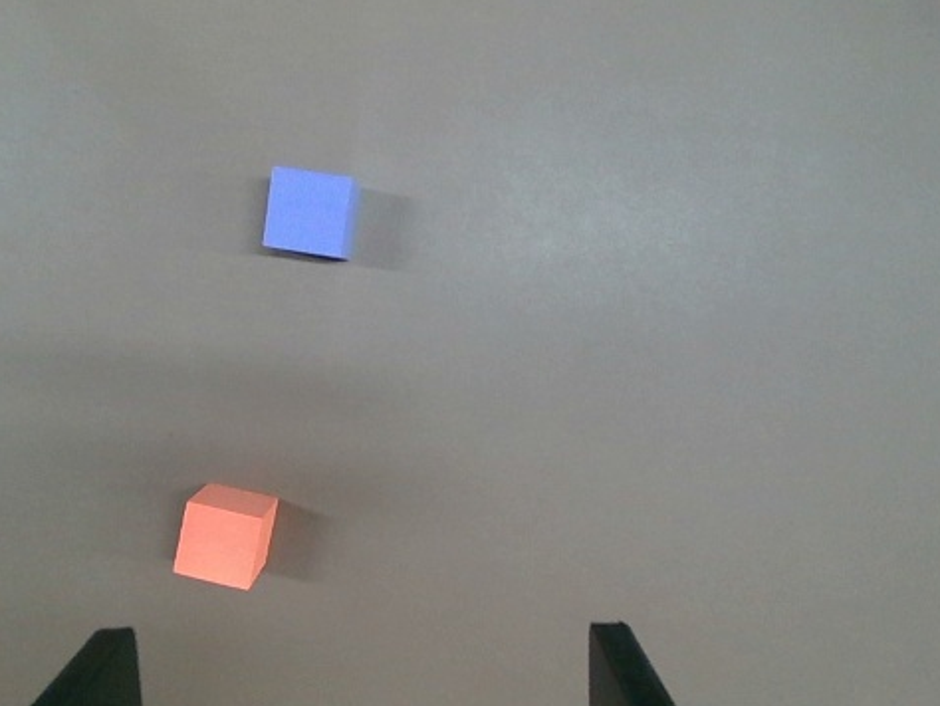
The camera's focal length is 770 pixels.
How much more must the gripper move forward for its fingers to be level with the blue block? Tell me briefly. About 16.6 inches.
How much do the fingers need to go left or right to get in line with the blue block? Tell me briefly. Probably 2.4 inches left.
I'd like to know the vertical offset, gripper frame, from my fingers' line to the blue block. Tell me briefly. Just 4.7 inches up.
